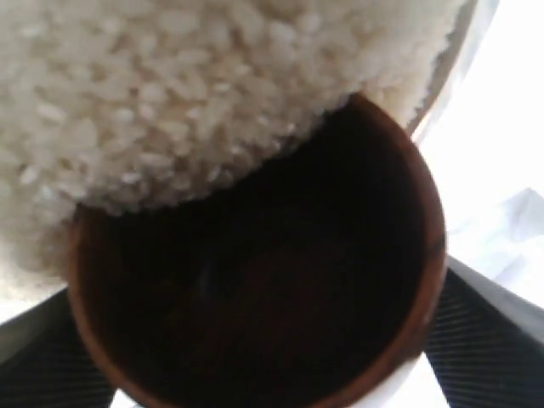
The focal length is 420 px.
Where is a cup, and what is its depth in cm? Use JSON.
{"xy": [284, 291], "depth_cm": 12.4}
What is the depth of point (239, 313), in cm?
12.2
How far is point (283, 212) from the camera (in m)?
0.13
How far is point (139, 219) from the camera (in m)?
0.10
